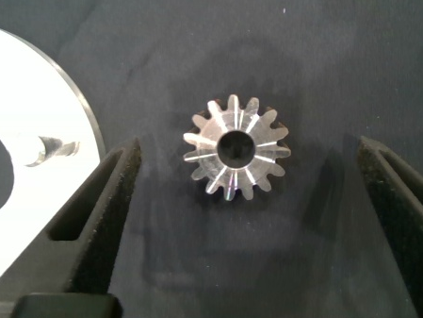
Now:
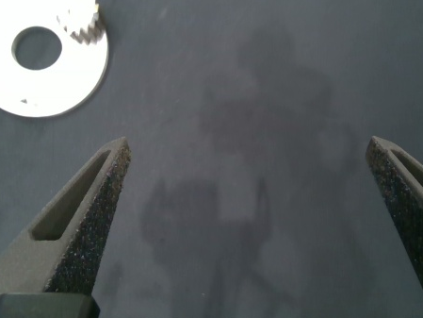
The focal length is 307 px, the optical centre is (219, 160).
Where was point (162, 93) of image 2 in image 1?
[194, 290]
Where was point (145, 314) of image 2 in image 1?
out of view
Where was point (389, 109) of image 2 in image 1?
out of view
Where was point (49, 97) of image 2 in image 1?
out of view
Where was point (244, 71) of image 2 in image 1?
[368, 286]
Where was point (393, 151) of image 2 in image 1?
on the gripper
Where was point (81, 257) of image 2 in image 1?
on the gripper
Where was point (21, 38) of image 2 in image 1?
out of view
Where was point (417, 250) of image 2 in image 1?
on the gripper
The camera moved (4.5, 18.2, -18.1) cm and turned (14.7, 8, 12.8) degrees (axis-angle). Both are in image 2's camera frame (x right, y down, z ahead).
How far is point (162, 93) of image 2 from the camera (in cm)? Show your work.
Same point in image 1: (194, 290)
Lens distortion: small
Without the rotation = (194, 290) rotated by (-14.7, -8, -12.8) degrees = (187, 408)
Disparity in y = 408 - 93 = 315 px
Pixels from centre = 408 - 160 = 248 px
Depth = (focal length · move down - pixels from centre · move ahead) / disparity = (307 · 18.2 - 248 · (-18.1)) / 315 = (5587.4 - (-4488.8)) / 315 = 10076.2 / 315 = 32.0 cm
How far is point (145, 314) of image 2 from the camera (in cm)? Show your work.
Same point in image 1: out of view, so can't triangulate
Depth ≈ 30.7 cm
